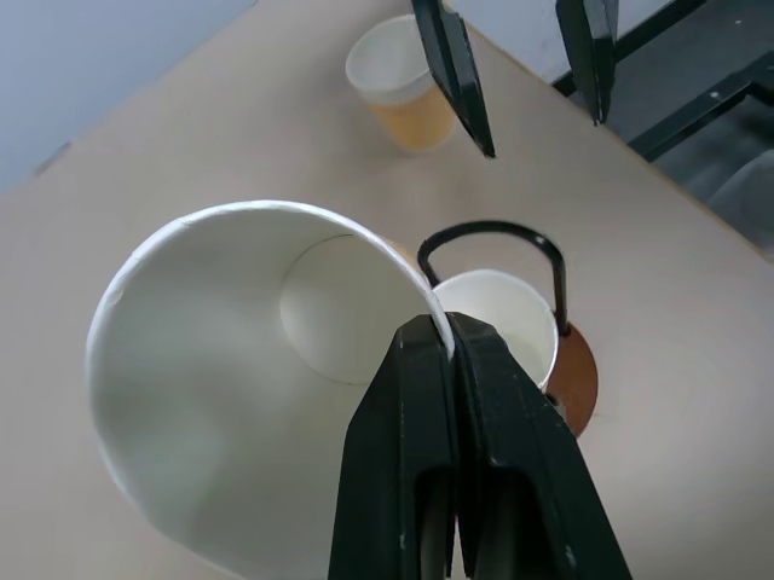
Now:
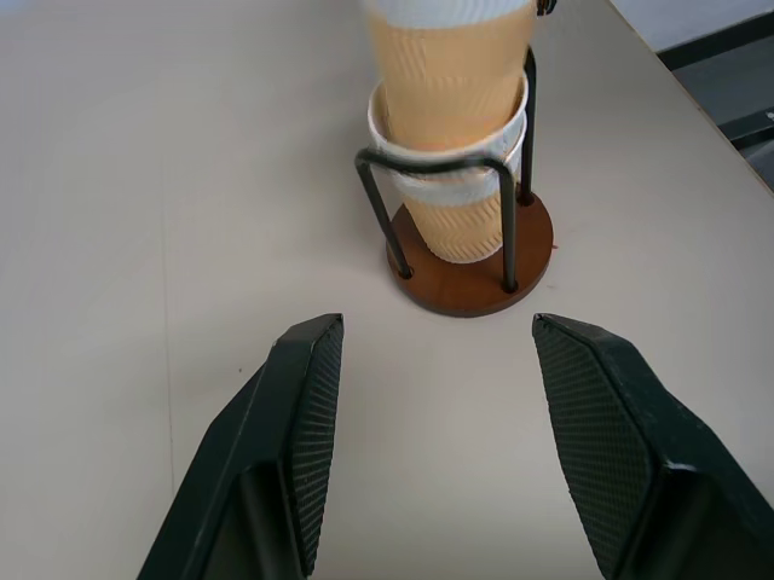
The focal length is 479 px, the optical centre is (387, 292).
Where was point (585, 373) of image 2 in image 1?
on the gripper
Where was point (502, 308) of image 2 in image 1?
hidden
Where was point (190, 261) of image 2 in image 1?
hidden
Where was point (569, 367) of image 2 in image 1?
on the gripper
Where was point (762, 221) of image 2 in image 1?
out of view
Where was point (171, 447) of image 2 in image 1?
out of view
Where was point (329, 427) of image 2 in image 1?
on the gripper
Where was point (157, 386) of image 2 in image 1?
out of view
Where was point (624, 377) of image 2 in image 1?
on the gripper
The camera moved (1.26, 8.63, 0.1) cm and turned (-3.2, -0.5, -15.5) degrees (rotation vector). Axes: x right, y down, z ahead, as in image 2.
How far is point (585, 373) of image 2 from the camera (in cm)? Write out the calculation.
In image 1: it moves with the camera, so can't triangulate
Depth ≈ 7.8 cm
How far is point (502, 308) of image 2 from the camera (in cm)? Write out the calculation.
In image 1: hidden, so can't triangulate
Depth ≈ 27.7 cm
